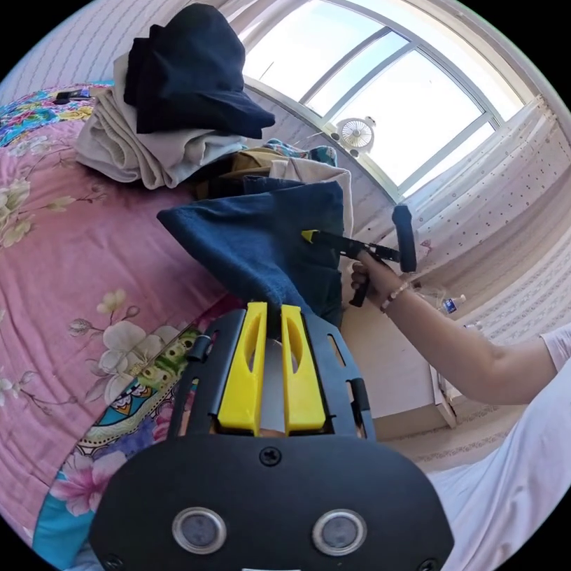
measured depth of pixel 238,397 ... 2.5 inches
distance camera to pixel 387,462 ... 1.5 inches
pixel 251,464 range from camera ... 1.5 inches
